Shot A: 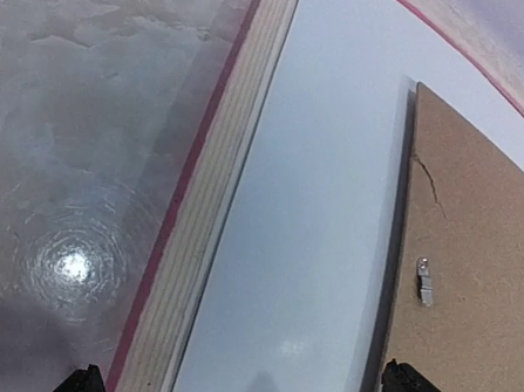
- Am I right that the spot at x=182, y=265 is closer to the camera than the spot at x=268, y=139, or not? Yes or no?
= yes
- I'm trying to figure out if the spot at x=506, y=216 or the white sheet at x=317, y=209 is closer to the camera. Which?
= white sheet at x=317, y=209
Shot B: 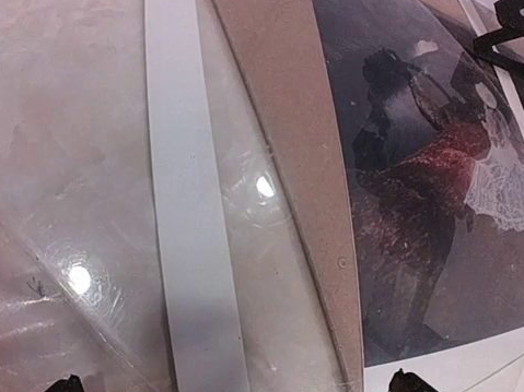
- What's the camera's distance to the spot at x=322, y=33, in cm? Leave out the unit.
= 20.1
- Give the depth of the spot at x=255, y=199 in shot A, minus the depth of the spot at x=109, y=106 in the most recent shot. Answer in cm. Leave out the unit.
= 3.4
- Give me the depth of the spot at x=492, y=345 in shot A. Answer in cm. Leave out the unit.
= 20.4
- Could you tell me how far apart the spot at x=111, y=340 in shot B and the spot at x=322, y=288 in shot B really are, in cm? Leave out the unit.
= 8.3
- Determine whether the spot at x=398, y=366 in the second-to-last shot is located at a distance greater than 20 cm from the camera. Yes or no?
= no
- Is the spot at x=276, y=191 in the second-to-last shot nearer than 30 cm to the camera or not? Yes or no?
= yes
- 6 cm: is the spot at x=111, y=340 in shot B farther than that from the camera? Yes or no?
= yes
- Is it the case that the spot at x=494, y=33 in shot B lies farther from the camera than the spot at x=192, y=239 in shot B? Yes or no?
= yes
